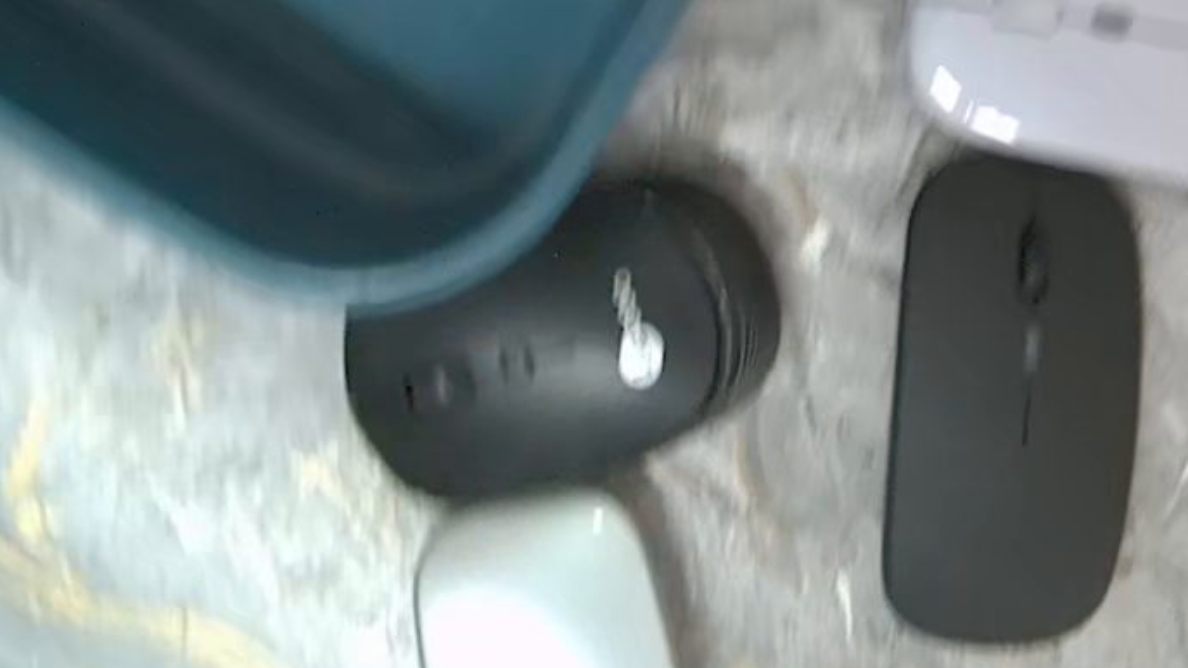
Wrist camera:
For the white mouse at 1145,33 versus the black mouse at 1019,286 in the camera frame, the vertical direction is up.
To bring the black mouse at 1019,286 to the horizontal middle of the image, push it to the left.
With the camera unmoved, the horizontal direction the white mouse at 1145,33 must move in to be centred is left.
